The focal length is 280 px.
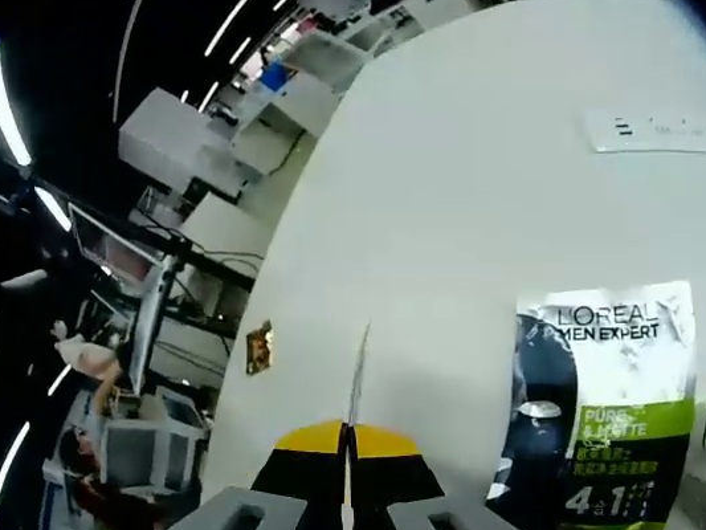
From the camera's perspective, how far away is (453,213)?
219 millimetres

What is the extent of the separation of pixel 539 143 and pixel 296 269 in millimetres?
306

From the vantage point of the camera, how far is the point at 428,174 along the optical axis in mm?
264

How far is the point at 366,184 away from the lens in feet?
1.089

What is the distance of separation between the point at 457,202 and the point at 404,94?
285mm

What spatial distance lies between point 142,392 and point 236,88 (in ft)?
18.255

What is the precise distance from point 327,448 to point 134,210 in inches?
230.19

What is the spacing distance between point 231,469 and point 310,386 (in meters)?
0.189

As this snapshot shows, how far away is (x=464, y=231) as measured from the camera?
0.668 ft

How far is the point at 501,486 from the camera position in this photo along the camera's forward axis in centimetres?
9.8

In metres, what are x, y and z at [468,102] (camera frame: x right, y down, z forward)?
(0.136, -0.198, 0.275)

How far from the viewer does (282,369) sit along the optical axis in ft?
0.915

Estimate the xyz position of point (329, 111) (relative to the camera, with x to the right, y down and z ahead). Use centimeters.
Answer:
(-20.5, -137.2, 223.0)

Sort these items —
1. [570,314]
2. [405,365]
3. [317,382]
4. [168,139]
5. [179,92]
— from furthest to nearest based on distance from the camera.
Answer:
1. [179,92]
2. [168,139]
3. [317,382]
4. [405,365]
5. [570,314]

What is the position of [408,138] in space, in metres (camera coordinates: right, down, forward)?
(0.068, -0.158, 0.319)

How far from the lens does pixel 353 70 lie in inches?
53.36

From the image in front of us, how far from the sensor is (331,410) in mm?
209

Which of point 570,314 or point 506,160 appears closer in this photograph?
point 570,314

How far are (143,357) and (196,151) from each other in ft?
13.235

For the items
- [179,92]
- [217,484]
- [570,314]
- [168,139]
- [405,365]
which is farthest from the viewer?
[179,92]

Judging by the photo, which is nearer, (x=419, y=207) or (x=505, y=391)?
(x=505, y=391)

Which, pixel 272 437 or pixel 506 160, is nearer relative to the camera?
pixel 506 160

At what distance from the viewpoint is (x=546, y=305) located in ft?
0.442
